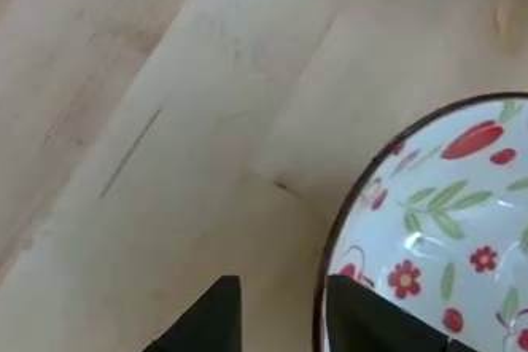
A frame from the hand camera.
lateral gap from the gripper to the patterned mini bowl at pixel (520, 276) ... right by 8.4 cm
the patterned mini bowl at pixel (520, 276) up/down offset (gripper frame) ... down by 2.5 cm
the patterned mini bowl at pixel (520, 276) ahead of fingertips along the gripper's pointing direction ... 6.4 cm
